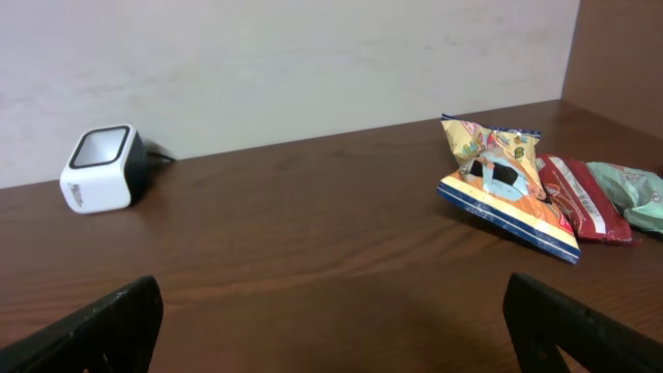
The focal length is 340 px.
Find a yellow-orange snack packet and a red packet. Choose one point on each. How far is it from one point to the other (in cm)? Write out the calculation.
Yellow-orange snack packet: at (501, 181), depth ≈ 33.4 cm
Red packet: at (577, 197), depth ≈ 34.9 cm
Difference across the image ≈ 9.0 cm
Depth difference = 34.9 - 33.4 = 1.5 cm
Distance = sqrt(difference across the image^2 + depth difference^2) = sqrt(9.0^2 + 1.5^2) = 9.1 cm
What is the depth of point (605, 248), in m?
0.32
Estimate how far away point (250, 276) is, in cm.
34.0
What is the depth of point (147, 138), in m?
0.58
